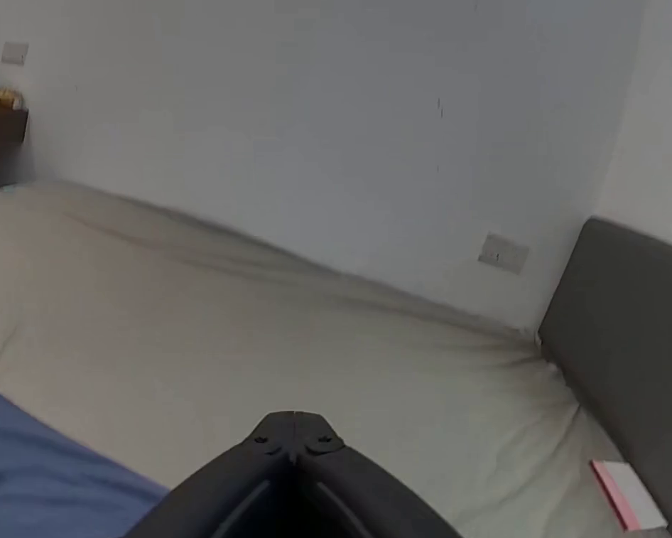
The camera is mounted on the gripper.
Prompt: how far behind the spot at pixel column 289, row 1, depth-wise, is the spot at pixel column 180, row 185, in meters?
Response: It's 0.2 meters deeper.

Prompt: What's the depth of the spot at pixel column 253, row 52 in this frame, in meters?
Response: I'd estimate 1.2 meters.

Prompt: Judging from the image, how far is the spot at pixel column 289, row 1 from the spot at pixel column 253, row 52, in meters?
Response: Around 0.2 meters.

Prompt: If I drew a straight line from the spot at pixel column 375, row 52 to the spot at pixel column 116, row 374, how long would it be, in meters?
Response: The distance is about 1.2 meters.

